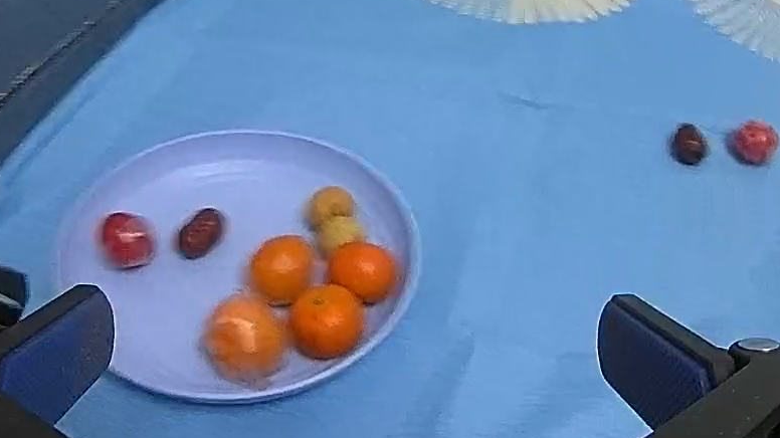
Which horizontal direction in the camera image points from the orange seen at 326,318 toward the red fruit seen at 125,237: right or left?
Left
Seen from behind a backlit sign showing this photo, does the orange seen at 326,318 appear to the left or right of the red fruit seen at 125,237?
Left
